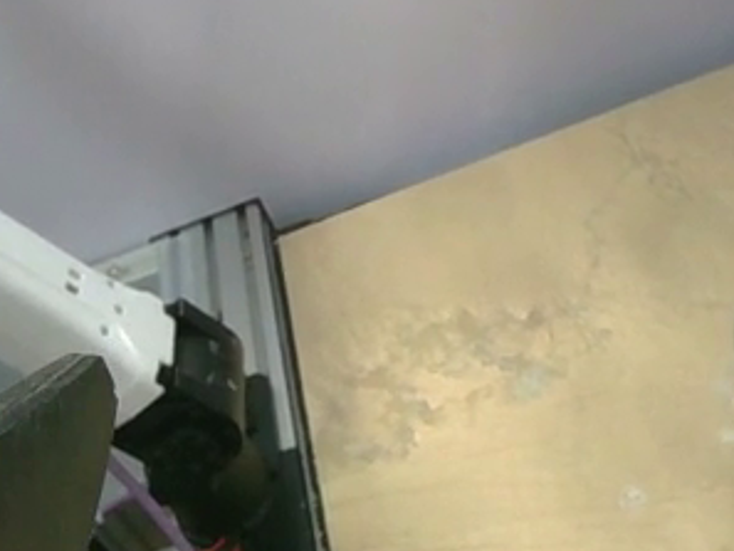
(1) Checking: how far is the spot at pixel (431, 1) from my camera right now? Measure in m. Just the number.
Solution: 0.808
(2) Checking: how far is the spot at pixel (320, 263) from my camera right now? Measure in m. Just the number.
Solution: 0.841
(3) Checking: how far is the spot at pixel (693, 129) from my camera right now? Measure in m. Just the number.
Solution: 0.798
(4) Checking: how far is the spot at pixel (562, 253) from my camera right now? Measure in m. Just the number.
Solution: 0.757
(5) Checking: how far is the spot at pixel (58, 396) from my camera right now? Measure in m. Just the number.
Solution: 0.131
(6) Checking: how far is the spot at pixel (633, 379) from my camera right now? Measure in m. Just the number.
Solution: 0.664
